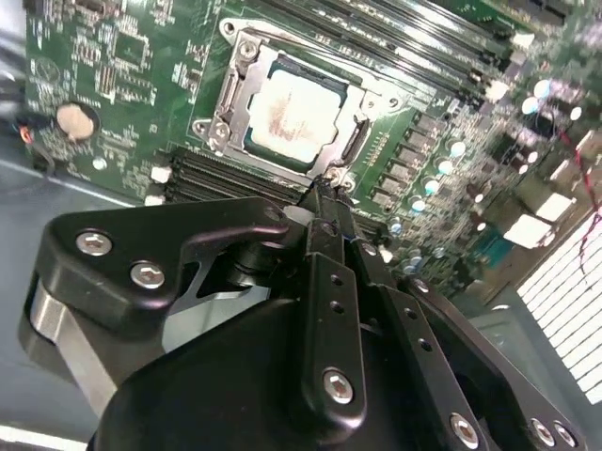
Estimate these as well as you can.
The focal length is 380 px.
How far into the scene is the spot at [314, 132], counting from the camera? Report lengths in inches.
About 8 inches
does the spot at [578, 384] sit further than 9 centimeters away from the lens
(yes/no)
Yes
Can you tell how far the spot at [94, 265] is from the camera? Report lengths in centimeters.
About 7 centimeters
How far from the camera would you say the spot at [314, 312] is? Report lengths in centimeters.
About 8 centimeters
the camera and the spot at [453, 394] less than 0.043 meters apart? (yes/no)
No
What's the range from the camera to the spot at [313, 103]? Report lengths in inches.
About 8 inches
